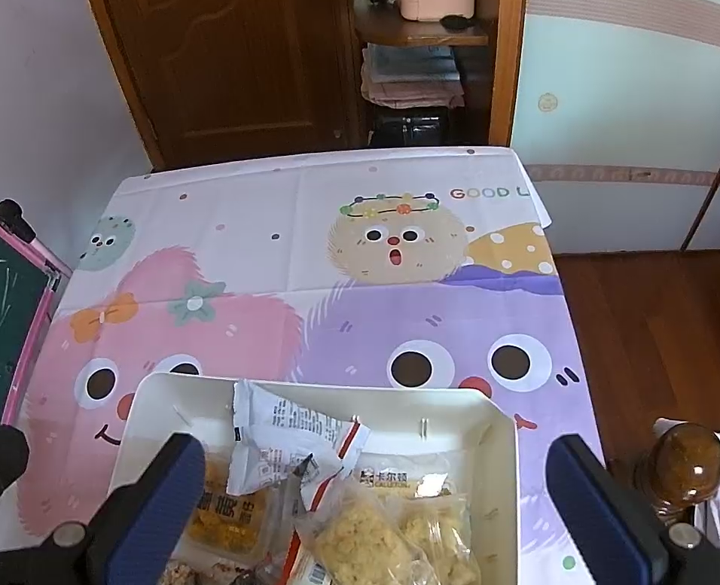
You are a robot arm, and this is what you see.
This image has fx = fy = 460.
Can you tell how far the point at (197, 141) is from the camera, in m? About 1.695 m.
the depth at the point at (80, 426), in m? Its depth is about 0.434 m.
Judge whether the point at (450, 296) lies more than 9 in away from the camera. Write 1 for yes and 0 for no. 1
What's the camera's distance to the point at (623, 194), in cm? I'd estimate 116.0 cm.
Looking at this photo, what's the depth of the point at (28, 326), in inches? 27.2 in or so.
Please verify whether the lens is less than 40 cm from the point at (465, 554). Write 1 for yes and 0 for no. 1
